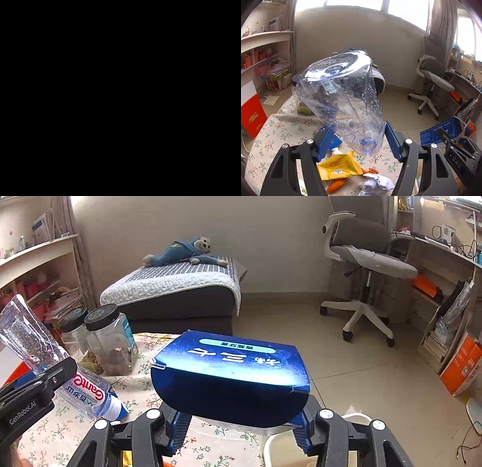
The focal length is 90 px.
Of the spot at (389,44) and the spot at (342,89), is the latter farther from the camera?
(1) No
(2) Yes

1

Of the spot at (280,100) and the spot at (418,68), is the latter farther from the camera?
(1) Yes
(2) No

1

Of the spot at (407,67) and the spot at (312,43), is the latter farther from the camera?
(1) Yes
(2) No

2

